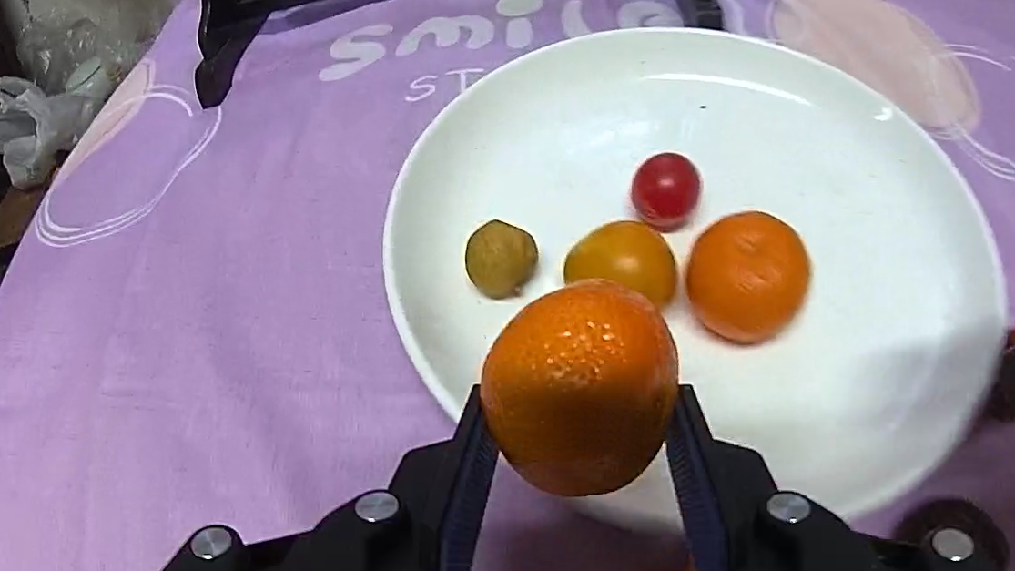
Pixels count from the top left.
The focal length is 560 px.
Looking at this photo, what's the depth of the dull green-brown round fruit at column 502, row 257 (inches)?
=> 8.0 inches.
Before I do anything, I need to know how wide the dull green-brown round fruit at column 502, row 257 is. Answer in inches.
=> Looks like 1.1 inches.
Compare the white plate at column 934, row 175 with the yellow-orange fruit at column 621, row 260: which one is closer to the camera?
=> It looks like the yellow-orange fruit is nearer.
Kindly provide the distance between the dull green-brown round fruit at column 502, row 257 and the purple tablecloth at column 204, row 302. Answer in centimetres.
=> Looks like 14.5 centimetres.
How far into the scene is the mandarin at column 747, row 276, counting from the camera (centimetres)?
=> Roughly 18.3 centimetres.
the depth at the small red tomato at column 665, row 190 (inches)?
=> Looks like 8.6 inches.
